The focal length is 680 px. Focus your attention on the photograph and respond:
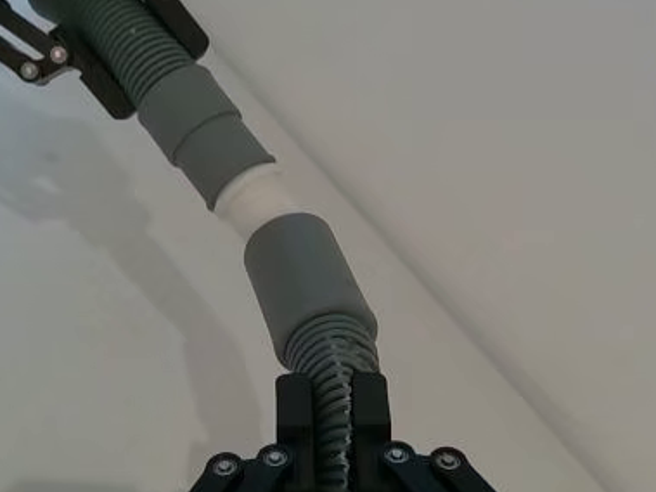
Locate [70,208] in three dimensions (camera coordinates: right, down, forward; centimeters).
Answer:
(-12.9, -1.8, 33.9)

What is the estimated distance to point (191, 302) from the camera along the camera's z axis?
0.333 meters

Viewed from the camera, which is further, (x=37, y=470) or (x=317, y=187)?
(x=317, y=187)

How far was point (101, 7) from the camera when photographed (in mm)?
214

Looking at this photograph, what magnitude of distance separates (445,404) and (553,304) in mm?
107

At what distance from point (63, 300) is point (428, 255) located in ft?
0.970

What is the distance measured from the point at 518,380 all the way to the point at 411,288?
9.9cm

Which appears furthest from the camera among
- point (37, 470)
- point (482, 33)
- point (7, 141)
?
point (482, 33)

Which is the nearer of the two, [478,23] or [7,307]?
[7,307]

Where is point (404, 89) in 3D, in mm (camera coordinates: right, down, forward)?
(58, -119, 538)

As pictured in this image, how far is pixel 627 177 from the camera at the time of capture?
0.428 metres

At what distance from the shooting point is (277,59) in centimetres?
61.9

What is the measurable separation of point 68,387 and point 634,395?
346 millimetres

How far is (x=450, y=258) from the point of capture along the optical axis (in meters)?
0.512

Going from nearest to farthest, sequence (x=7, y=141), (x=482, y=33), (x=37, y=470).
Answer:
(x=37, y=470) < (x=7, y=141) < (x=482, y=33)

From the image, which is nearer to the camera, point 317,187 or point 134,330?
point 134,330

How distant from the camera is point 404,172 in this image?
0.540 m

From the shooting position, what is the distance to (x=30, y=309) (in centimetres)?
28.4

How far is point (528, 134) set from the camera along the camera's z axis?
472 millimetres

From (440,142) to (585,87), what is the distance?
0.110m

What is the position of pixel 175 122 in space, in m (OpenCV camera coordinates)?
(-0.046, -0.037, 0.206)

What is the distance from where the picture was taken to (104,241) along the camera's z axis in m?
0.335
